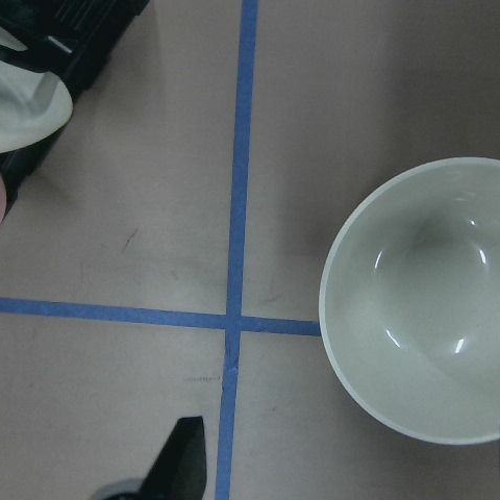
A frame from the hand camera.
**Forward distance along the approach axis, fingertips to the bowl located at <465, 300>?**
12.3 centimetres.

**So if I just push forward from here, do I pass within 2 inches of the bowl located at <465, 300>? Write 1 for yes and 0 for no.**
0

